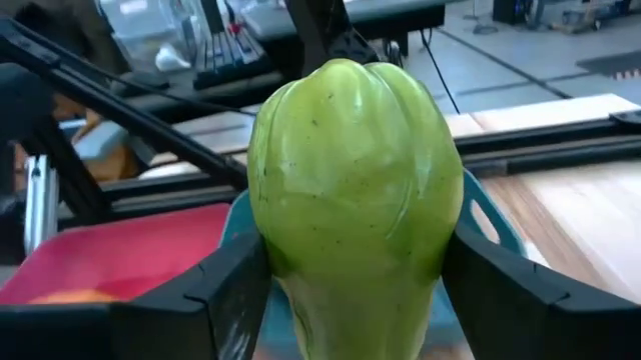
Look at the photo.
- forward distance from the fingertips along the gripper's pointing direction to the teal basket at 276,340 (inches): 3
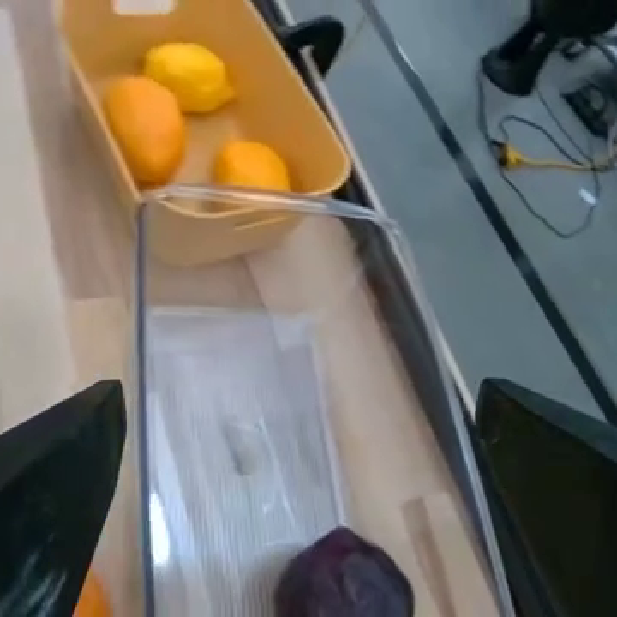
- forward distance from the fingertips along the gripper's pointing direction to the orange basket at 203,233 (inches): 9
